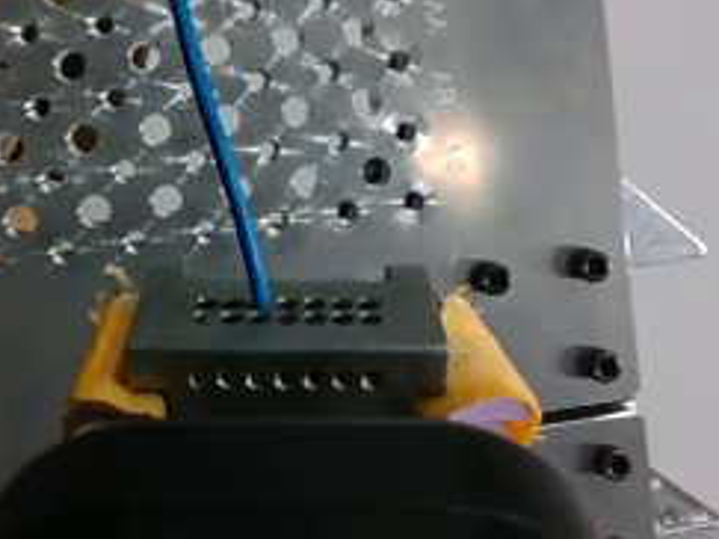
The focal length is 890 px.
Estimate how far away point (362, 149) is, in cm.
25.2
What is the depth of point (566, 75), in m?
0.26
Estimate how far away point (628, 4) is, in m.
0.28
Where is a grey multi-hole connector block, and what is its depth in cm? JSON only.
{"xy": [341, 353], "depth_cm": 11.1}
